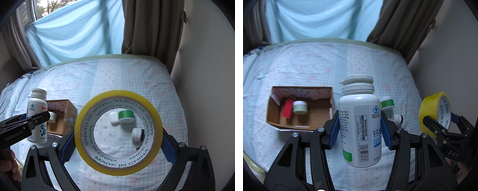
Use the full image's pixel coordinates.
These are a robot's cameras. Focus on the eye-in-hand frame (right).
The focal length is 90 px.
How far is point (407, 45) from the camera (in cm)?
72.4
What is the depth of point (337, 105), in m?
0.406
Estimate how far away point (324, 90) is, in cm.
34.4
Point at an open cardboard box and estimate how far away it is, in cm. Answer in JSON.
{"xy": [319, 111], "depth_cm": 36.8}
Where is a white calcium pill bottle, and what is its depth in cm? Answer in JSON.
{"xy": [360, 126], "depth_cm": 7.9}
